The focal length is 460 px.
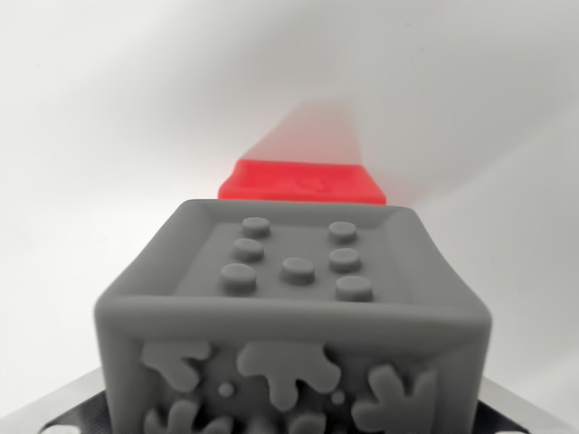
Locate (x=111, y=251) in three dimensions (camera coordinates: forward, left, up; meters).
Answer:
(0.208, 0.084, -0.015)

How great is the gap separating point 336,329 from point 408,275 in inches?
0.77

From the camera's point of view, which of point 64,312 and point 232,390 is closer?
point 232,390

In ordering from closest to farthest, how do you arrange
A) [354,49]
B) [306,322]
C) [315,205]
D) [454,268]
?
[306,322], [315,205], [354,49], [454,268]

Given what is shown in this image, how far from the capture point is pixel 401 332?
6.9 centimetres

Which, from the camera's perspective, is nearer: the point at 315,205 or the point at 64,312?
the point at 315,205

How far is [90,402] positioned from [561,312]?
0.21m

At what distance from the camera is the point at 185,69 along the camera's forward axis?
0.18 meters

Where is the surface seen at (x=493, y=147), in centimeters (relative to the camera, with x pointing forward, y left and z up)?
(19.2, -8.1, 2.9)

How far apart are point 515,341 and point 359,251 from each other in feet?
0.54

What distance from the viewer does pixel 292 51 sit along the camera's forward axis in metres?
0.18

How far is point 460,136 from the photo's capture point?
19.0 cm

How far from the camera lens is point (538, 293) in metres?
0.21

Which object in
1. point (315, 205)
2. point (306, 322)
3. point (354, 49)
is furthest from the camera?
point (354, 49)

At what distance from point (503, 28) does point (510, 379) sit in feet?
0.53

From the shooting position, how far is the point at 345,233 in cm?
9.4

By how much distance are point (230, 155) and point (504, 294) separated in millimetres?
139

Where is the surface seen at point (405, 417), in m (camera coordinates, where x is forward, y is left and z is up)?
(0.075, -0.018, -0.032)

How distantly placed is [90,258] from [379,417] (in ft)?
0.56

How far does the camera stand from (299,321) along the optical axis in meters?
0.07

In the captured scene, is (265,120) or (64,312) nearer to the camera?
(265,120)

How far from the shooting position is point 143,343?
7.0 centimetres

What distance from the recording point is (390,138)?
0.627 feet
